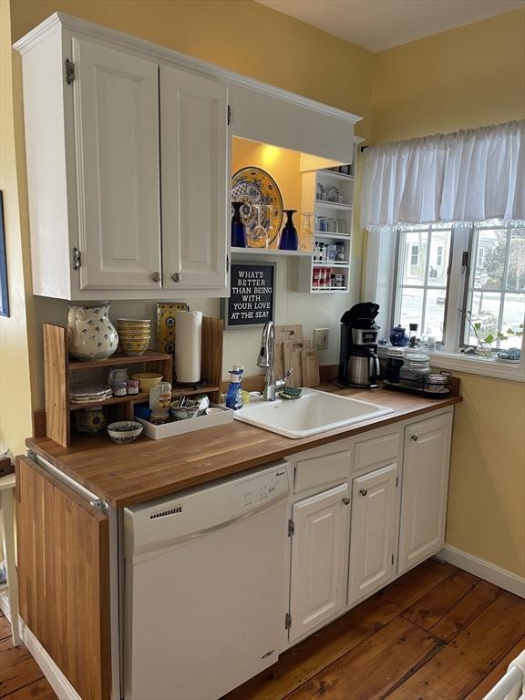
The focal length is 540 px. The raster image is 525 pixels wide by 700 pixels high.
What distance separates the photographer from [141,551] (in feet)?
4.95

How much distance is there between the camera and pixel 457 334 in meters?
2.84

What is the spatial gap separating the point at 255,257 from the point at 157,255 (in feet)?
2.58

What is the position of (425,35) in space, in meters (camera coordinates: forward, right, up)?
(2.74, 0.83, 1.60)

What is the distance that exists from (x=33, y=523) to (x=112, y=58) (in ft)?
5.16

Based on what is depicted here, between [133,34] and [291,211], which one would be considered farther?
[291,211]

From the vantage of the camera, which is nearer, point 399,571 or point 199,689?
point 199,689

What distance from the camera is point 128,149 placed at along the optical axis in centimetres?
178

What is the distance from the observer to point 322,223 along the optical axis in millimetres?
2818

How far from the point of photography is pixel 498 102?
2.53m

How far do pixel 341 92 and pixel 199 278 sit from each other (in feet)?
5.04

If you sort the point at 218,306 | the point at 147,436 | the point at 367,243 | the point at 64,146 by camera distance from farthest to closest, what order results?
1. the point at 367,243
2. the point at 218,306
3. the point at 147,436
4. the point at 64,146

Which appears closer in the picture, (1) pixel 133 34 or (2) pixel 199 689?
(2) pixel 199 689

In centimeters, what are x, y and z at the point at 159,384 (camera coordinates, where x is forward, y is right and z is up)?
(202, -39, -13)

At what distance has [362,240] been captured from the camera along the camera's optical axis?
3.14 metres

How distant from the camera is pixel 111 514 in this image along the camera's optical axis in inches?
59.9

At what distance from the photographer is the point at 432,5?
244 cm

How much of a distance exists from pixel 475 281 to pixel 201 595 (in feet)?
6.61

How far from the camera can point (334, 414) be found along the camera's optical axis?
2.63m

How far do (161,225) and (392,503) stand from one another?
1.57m

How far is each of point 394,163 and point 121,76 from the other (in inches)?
64.0

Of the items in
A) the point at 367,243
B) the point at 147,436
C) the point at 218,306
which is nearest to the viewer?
the point at 147,436

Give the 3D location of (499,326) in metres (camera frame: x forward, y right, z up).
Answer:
(2.69, 1.18, 0.12)
